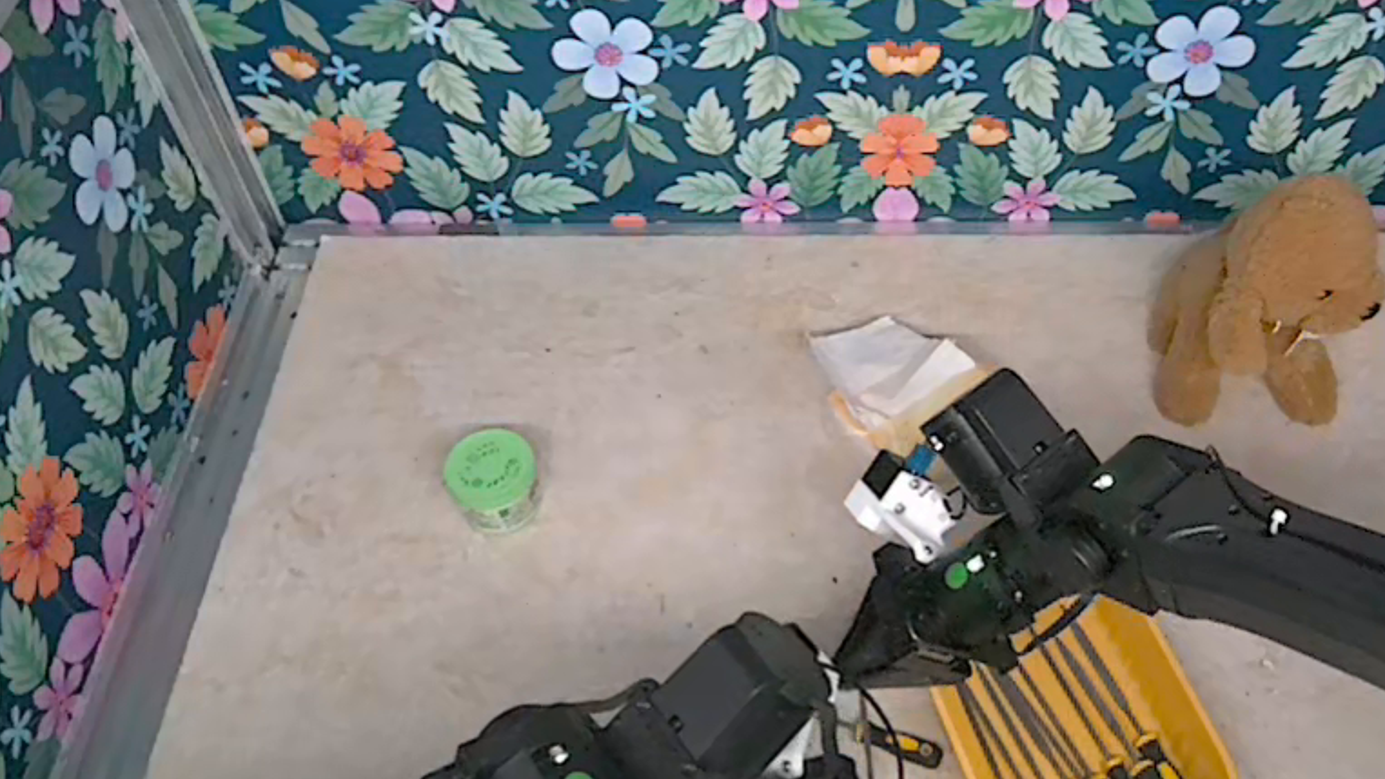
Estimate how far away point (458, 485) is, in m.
1.01
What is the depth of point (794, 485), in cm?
106.5
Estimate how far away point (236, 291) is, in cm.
125.1
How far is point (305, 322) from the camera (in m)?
1.17
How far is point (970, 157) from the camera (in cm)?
120.8
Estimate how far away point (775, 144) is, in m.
1.20
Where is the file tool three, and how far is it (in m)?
(1102, 776), 0.897 m
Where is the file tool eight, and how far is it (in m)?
(924, 754), 0.900 m
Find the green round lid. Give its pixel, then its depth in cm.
(492, 474), 100.5 cm
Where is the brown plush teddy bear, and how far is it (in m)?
(1267, 289), 0.972 m
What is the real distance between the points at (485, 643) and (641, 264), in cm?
39.8
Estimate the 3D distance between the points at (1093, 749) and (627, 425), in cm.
45.1
